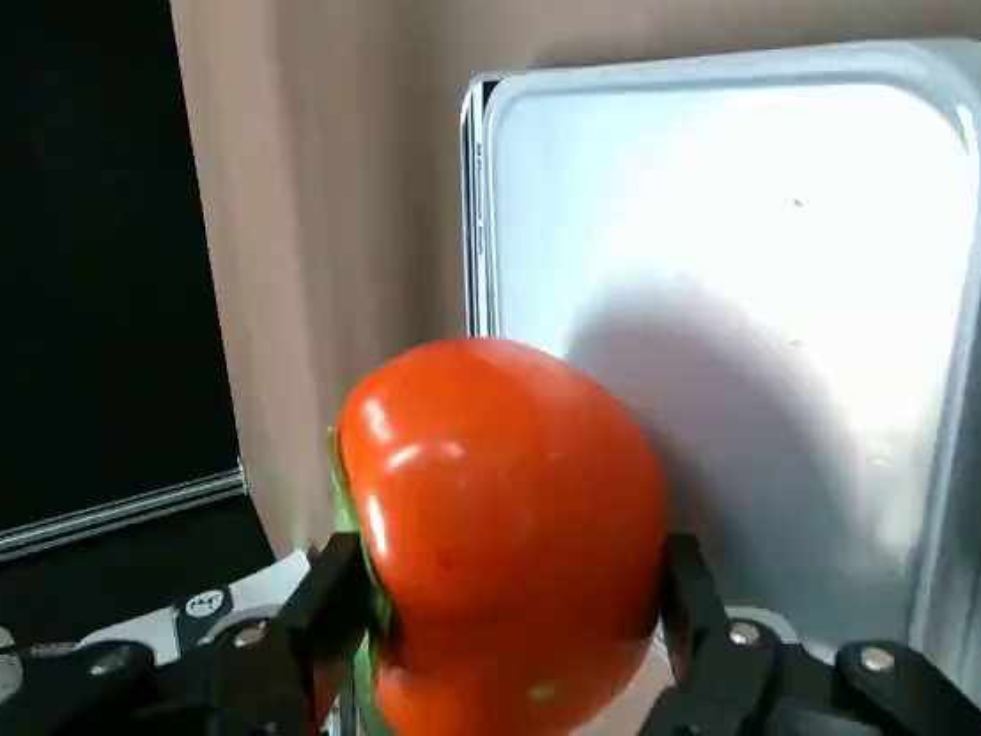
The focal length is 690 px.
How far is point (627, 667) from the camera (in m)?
0.139
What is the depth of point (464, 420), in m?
0.129
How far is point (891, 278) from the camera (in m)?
0.109
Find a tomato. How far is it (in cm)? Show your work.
Location: (505, 480)
Edges: (371, 557), (665, 513)
Apparent span = √((665 - 371)² + (557 - 513)²) = 297 px
Physical span ≈ 5.8 cm
Distance from the camera = focal length · physical span / apparent span = 690 · 5.8 / 297 = 13.5 cm
